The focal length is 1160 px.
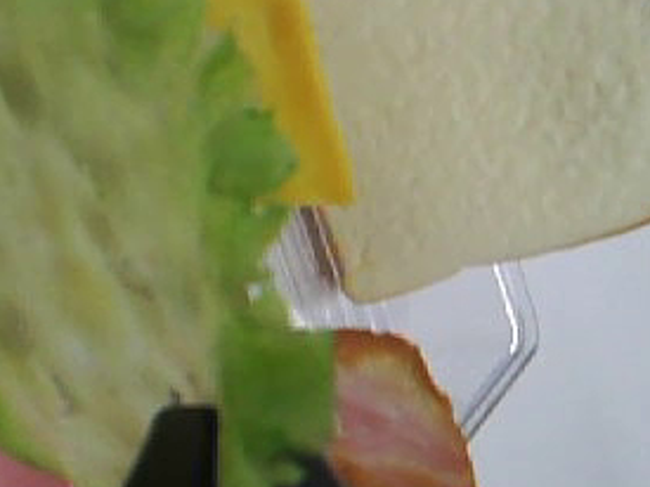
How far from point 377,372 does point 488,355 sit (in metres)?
0.141

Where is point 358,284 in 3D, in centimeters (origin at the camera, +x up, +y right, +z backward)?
(-1.3, 1.0, -37.0)

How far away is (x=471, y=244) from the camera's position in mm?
356

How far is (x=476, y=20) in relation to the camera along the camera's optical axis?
0.333 meters

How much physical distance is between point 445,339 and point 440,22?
0.111 m

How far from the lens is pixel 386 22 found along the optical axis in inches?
13.33

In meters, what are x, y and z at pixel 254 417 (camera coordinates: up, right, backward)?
(-0.015, -0.006, -0.103)

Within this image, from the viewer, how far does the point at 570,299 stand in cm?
54.5

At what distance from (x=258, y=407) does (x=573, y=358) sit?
0.453 meters

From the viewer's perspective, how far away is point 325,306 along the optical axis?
37.1 cm

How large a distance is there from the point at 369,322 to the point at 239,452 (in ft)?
0.925

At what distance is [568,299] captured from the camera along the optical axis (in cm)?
54.3

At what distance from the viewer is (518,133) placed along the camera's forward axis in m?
0.341

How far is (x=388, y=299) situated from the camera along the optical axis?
0.371 metres

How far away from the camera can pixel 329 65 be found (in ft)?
1.139

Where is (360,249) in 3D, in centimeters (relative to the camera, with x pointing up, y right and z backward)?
(-0.2, 1.1, -36.6)

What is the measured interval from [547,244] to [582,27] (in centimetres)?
6.4

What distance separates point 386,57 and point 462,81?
0.023 m
